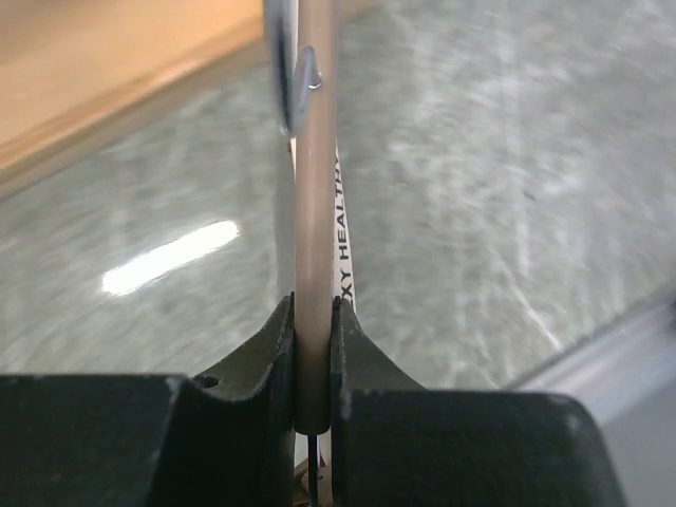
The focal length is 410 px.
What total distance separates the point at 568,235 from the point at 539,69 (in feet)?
0.651

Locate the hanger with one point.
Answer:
(315, 211)

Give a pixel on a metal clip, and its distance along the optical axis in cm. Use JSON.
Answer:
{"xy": [301, 78], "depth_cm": 10.5}

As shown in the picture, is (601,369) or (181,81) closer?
(181,81)

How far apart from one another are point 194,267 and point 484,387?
33.3 cm

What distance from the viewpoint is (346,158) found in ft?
1.420

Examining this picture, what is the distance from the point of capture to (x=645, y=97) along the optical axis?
512mm

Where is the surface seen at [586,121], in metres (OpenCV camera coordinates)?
(0.302, -0.162, 0.493)

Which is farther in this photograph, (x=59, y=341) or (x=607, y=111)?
(x=607, y=111)

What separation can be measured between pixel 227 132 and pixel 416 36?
23.4cm

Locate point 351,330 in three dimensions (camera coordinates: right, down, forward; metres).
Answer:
(0.004, 0.019, 0.109)

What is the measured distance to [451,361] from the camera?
0.448 meters

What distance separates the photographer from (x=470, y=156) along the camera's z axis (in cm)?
46.1

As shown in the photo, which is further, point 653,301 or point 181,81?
point 653,301

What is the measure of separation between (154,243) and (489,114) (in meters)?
0.385

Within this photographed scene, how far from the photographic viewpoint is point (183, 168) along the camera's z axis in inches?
15.76

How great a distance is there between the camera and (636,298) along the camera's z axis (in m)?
0.499

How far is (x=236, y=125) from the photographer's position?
0.411 metres

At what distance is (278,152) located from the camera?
1.374 ft
